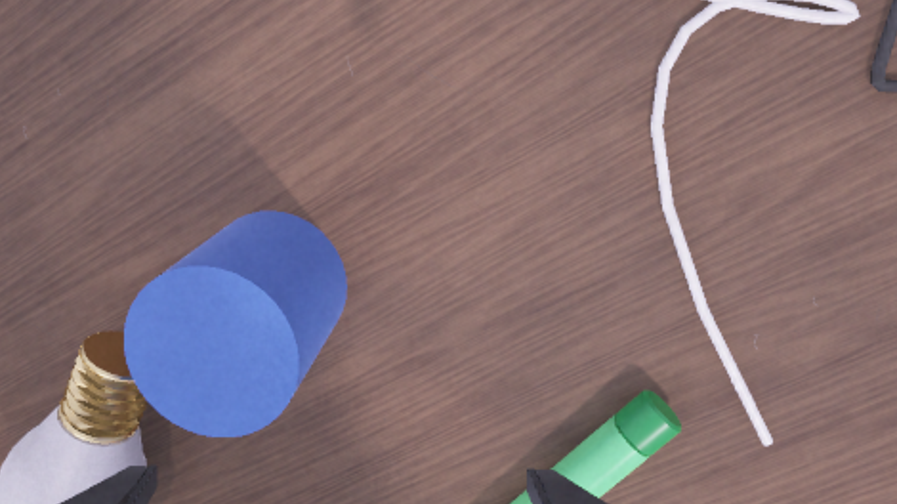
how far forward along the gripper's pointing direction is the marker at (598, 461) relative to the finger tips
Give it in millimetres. Projected onto the approach axis, the distance from the fingertips to the marker at (598, 461) comes to 91 millimetres.
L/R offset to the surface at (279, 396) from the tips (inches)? Measured sideways from the fingers, the position of the surface at (279, 396) is 0.7 inches to the left.
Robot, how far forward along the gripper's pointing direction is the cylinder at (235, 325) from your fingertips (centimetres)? Looking down the gripper's axis, the fingertips are behind the cylinder at (235, 325) by 6.2 centimetres.
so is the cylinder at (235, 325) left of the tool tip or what Yep
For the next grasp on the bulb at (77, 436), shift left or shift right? With the gripper as reference, the bulb at (77, 436) sits to the left.
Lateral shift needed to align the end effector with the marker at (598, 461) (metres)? The horizontal offset in the image from the tool tip to the marker at (598, 461) is 0.073 metres to the right.
